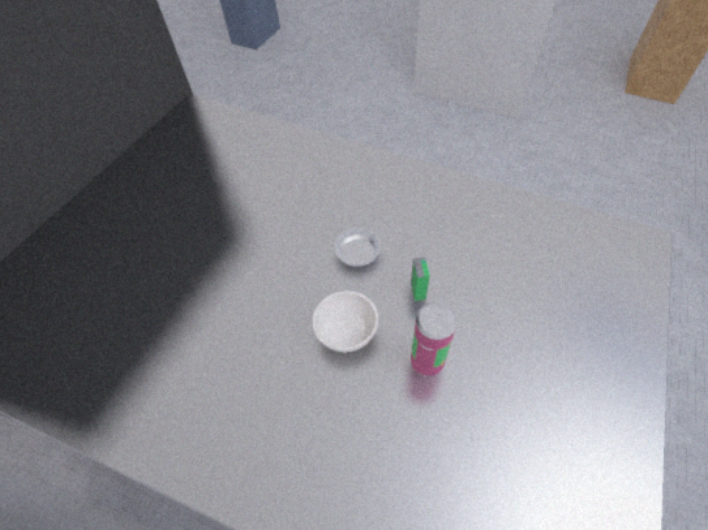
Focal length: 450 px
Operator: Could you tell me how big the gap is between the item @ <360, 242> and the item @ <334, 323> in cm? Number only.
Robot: 6.8
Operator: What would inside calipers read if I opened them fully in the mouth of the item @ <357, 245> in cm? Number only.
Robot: 7.5
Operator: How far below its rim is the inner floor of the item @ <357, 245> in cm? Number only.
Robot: 1.6
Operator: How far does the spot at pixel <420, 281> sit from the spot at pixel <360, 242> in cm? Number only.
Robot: 16.4
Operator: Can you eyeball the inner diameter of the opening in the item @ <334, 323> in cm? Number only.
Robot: 9.1
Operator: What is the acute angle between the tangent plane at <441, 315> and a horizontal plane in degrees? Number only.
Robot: 0
